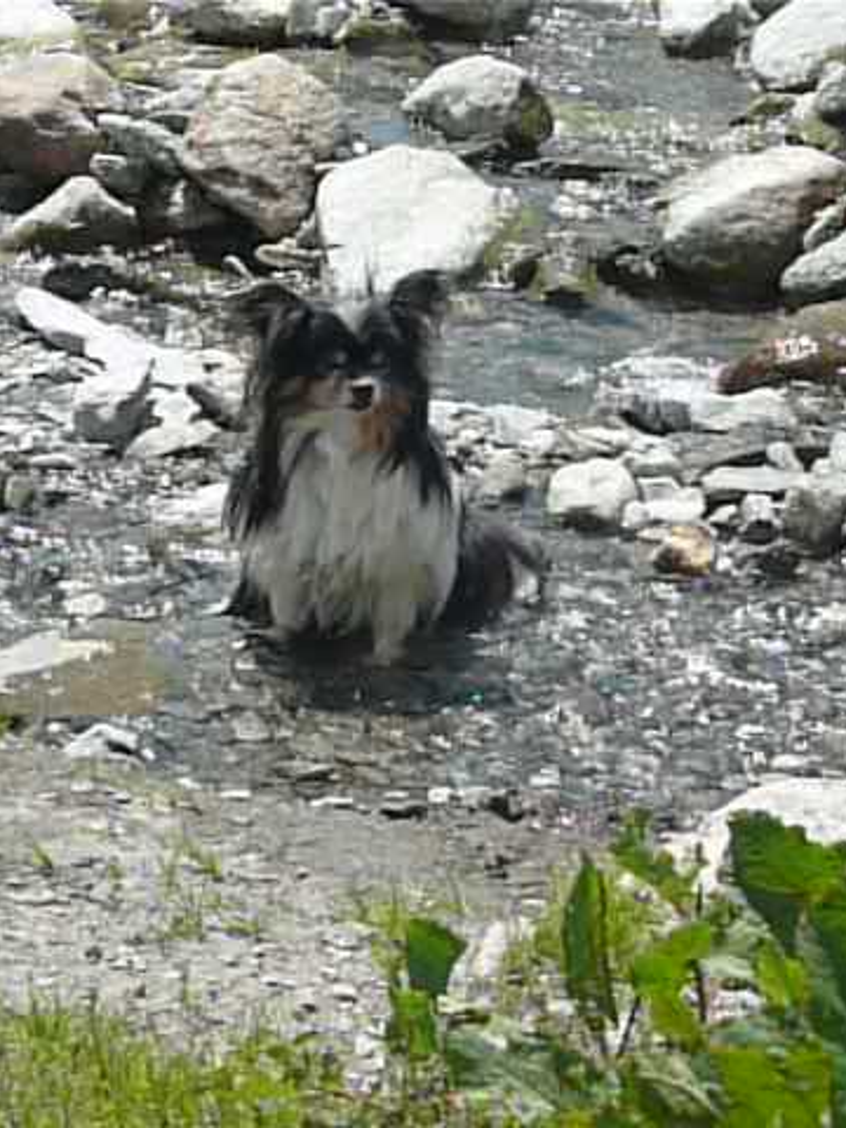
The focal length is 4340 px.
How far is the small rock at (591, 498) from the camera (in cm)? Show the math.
Opposite edges: (545, 493), (637, 493)
True span ≈ 12.3 cm
Apparent span = 637 − 545 = 92 px
Depth = focal length × true span / apparent span = 4340 × 12.3 / 92 = 580.2 cm
